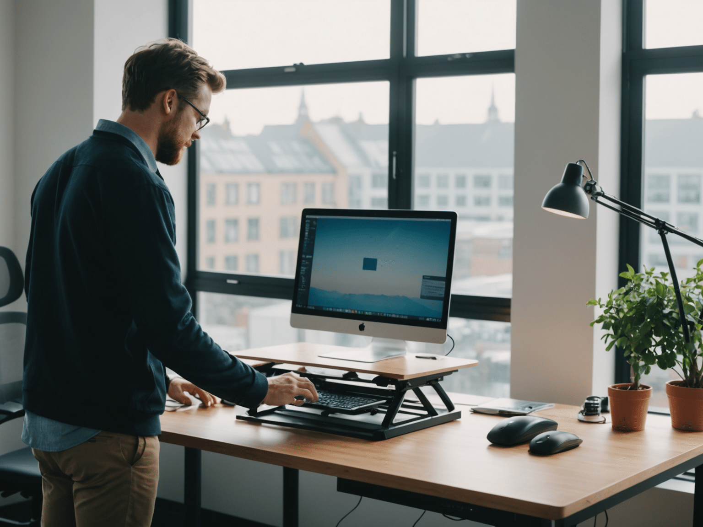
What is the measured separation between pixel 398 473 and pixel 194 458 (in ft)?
2.71

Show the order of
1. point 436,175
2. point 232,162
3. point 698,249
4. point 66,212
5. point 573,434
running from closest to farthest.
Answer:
point 66,212 < point 573,434 < point 698,249 < point 436,175 < point 232,162

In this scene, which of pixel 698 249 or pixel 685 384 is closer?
pixel 685 384

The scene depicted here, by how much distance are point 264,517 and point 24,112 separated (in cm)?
216

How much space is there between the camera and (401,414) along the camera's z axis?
2.19 meters

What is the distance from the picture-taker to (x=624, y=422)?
214cm

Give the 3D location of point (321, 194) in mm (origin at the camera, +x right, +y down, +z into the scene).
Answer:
(-128, -290, 3398)

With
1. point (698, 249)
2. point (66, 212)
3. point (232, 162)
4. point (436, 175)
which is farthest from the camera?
point (232, 162)

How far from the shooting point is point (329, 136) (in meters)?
3.39

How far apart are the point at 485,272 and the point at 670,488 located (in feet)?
3.10

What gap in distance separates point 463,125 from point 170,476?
197 centimetres

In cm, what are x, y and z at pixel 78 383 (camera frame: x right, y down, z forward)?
(-53, 23, 154)

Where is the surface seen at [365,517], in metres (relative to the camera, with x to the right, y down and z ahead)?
(0.05, 0.95, 3.06)

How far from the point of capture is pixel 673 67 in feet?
8.72

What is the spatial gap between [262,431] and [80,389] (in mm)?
633

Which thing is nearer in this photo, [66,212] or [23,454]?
[66,212]

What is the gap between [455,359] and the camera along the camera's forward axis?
236 centimetres

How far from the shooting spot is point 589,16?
8.36 ft

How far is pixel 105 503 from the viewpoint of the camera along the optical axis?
1566 millimetres

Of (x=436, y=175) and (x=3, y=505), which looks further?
(x=3, y=505)

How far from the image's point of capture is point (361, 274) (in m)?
2.40

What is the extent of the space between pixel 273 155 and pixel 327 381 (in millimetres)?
1490

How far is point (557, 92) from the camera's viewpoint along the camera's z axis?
8.54ft
